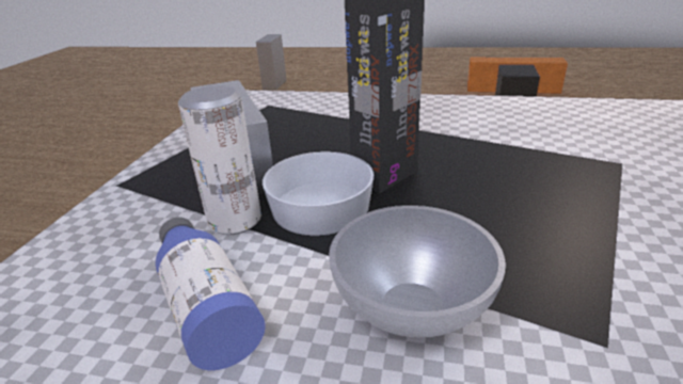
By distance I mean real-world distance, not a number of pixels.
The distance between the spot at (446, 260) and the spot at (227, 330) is 17.5 cm.
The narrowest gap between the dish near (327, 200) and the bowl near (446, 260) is 5.0 cm.
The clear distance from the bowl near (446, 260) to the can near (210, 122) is 11.8 cm.
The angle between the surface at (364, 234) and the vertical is 16°.
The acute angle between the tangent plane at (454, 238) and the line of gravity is 23°.
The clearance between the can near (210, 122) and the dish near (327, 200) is 0.7 cm.
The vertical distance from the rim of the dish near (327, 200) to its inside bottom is 3.5 cm.
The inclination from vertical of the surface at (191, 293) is 64°.
